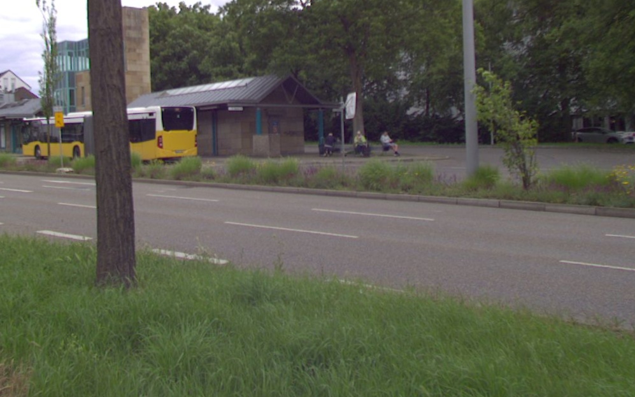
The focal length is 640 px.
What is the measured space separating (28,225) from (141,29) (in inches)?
1677

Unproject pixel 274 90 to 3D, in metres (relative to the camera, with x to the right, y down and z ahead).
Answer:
(-2.58, -6.18, 37.01)

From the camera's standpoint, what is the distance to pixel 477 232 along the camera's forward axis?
10.9 meters

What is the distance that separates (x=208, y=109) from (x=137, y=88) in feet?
55.7

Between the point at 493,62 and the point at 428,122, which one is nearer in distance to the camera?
the point at 493,62

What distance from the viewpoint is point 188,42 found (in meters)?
67.8

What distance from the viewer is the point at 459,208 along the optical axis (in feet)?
49.3

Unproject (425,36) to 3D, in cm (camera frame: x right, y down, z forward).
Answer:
(538, -793, 3221)

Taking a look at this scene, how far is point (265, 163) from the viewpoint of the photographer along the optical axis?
20322 millimetres

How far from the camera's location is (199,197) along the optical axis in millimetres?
17542

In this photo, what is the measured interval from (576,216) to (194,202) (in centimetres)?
875

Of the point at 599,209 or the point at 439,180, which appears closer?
the point at 599,209

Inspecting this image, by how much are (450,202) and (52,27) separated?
22.4 metres

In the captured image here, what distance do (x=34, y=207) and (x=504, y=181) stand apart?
1131 cm

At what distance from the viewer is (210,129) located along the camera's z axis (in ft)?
128

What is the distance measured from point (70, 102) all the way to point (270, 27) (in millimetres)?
26677

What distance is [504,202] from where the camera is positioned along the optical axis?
590 inches

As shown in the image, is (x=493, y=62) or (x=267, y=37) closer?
(x=267, y=37)

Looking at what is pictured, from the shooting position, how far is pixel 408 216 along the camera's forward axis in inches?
527

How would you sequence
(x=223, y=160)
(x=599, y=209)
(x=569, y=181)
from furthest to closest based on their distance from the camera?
(x=223, y=160)
(x=569, y=181)
(x=599, y=209)

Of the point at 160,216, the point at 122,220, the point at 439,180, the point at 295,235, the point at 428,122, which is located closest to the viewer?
the point at 295,235

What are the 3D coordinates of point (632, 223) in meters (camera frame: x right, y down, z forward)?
(5.66, 0.41, 12.38)

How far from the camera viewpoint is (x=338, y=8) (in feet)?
100
